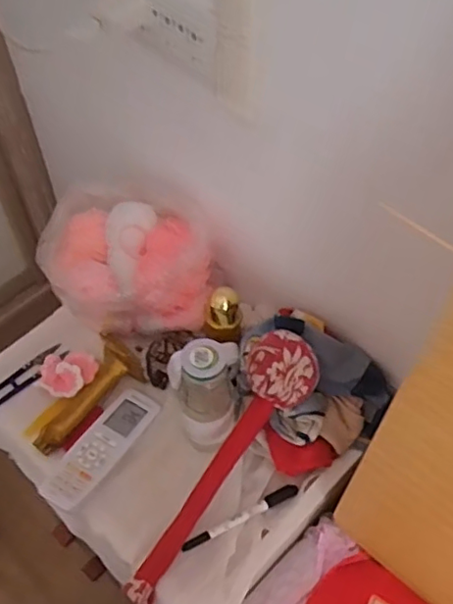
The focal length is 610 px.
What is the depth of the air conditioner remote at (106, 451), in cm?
68.4
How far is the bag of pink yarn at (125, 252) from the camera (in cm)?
76.0
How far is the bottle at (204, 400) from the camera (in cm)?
63.9
